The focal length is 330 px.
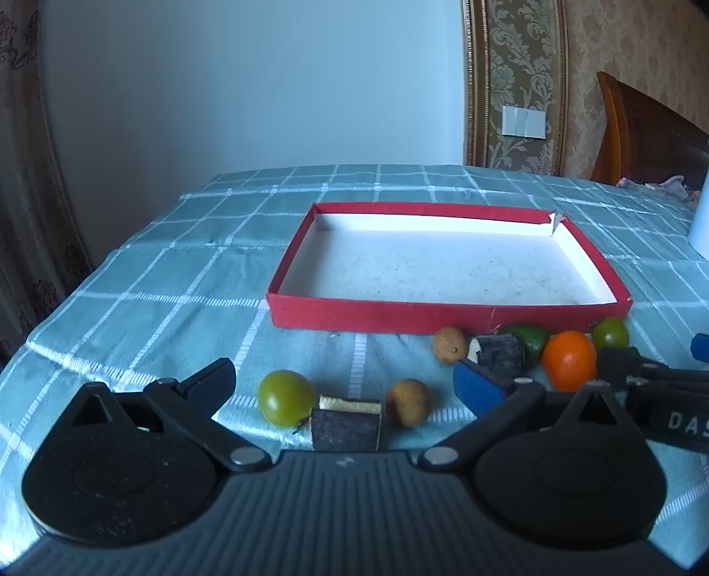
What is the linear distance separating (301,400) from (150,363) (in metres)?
0.143

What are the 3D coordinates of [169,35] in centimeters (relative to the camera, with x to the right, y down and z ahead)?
(-47.4, -66.0, 61.2)

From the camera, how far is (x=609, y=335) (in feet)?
0.627

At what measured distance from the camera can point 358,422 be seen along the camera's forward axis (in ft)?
0.498

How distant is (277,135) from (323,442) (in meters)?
0.840

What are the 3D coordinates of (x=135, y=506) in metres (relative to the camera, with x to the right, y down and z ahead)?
(-0.036, 0.039, 0.038)

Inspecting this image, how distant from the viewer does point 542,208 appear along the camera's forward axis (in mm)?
464

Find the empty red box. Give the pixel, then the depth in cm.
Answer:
(448, 317), 22.8 cm

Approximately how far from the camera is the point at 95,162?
29.04 inches

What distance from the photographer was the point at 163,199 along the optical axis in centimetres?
85.3

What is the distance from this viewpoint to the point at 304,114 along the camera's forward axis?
2.636 feet

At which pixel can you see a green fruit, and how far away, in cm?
(286,398), 17.2 cm

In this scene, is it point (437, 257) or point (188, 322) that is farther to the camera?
point (437, 257)

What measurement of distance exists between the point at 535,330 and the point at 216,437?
8.46 inches

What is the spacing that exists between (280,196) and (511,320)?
1.403ft

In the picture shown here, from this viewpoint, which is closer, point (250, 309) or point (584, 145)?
point (250, 309)

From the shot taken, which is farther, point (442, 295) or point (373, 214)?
point (373, 214)

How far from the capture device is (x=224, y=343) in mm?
251

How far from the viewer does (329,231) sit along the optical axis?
398 millimetres
